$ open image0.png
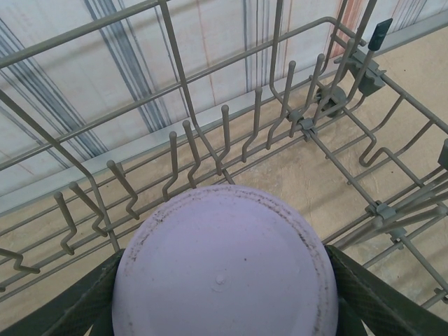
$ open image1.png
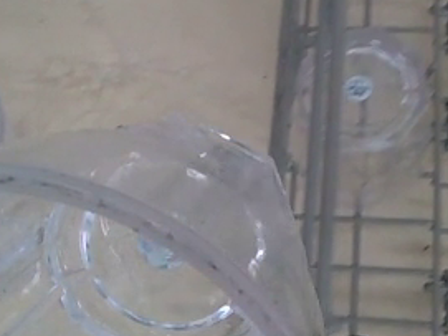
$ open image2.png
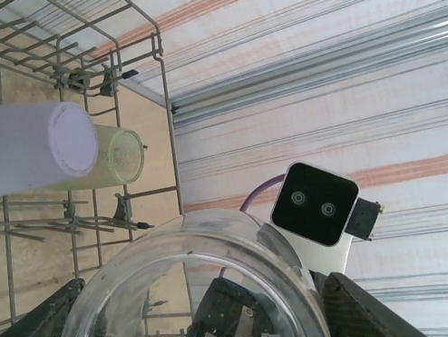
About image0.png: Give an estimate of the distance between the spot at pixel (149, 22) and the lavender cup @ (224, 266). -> About 9 inches, straight-line.
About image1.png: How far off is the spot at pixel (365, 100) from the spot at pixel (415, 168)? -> About 5 inches.
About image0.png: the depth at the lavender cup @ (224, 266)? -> It's 3 inches away.
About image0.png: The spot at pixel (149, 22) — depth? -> Estimated at 10 inches.
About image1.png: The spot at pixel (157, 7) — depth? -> Roughly 18 inches.
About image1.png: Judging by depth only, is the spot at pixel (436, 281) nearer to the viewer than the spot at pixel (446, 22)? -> Yes
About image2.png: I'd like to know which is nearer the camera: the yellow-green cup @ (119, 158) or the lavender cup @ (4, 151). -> Closer: the lavender cup
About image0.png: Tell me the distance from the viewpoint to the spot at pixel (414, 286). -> About 9 inches from the camera.
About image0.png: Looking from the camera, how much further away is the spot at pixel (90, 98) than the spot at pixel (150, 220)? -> Depth difference is 8 inches.
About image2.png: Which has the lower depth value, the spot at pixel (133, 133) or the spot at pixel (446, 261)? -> Should be the spot at pixel (133, 133).
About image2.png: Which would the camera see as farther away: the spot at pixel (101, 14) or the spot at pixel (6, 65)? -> The spot at pixel (101, 14) is farther.
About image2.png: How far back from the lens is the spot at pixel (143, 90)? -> 30 inches from the camera.
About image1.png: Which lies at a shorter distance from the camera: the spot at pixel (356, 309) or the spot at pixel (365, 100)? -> The closer one is the spot at pixel (365, 100).
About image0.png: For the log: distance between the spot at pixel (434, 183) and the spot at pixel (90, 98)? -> Somewhere around 12 inches.
